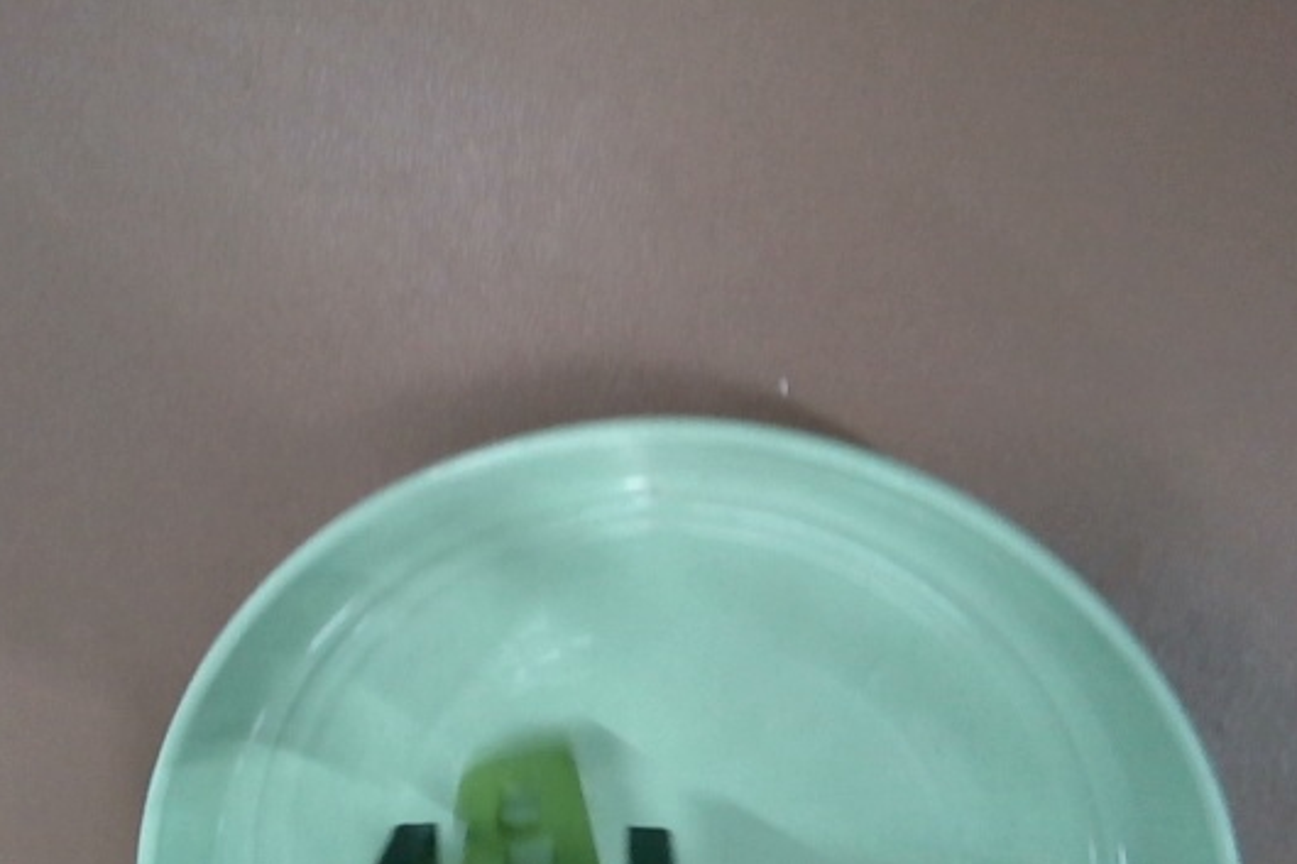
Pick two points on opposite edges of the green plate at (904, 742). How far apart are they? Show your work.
Real size ≈ 17.9 cm
Edge pixels: (208, 656), (1229, 826)
Apparent size = √((1229 − 208)² + (826 − 656)²) = 1035 px
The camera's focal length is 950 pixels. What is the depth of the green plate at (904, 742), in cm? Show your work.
Depth = focal length × real size / apparent size = 950 × 17.9 / 1035 = 16.4 cm
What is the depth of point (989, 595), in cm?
16.3
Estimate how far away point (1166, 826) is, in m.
0.165
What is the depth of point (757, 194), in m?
0.170
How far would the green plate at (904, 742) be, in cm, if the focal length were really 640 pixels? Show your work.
Depth = focal length × real size / apparent size = 640 × 17.9 / 1035 = 11.1 cm
